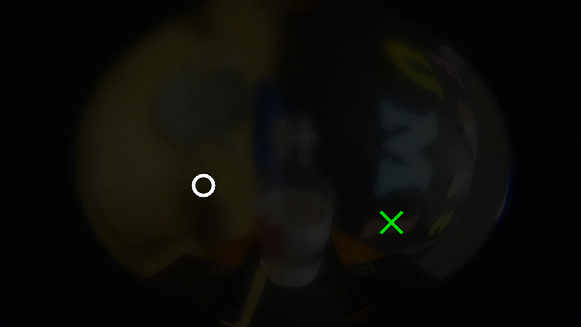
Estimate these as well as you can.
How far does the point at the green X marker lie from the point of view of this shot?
452 mm.

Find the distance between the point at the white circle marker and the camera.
180 mm.

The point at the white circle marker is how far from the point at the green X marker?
645 mm.

